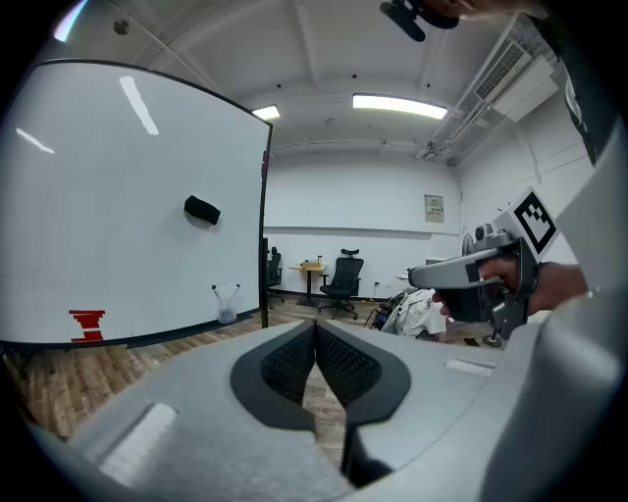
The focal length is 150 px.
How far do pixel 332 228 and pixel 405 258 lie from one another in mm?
1596

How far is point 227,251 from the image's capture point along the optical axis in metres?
0.51

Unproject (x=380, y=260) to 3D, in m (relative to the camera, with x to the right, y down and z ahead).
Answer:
(1.312, 0.202, 2.763)

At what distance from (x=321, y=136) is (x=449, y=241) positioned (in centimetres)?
342.6

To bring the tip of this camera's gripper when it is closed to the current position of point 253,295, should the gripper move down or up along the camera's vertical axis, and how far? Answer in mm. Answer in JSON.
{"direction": "down", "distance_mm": 146}

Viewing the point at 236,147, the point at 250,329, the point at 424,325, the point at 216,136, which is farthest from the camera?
the point at 250,329

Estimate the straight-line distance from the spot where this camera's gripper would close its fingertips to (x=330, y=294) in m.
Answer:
2.26

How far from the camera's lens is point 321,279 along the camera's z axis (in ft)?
9.47

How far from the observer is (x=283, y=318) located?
213.3 cm

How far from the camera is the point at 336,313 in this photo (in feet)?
7.64

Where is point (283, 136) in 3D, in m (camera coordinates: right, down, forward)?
(-0.649, -2.431, 2.685)

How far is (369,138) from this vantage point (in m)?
2.35

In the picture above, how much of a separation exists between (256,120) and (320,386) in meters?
1.85

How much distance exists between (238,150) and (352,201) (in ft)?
8.57

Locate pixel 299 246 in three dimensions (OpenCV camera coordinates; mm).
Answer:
(-283, -72, 3036)

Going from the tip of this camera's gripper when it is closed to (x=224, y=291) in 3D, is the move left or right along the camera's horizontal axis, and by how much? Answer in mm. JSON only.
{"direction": "left", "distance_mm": 344}

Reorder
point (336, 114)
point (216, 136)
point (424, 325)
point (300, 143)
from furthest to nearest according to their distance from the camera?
point (300, 143) > point (336, 114) > point (424, 325) > point (216, 136)

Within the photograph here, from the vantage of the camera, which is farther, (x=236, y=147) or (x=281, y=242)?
(x=281, y=242)

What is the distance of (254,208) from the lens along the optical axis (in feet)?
1.95

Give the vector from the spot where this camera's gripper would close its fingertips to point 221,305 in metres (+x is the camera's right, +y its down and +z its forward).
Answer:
(-0.341, 0.147, 0.358)

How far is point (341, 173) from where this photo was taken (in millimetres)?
2830

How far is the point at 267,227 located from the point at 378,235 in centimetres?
234.1

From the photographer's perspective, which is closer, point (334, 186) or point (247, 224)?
point (247, 224)

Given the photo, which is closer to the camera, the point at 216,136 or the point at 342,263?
the point at 216,136

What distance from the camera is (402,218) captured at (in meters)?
2.65

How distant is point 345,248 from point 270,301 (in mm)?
1794

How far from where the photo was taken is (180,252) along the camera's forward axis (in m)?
0.38
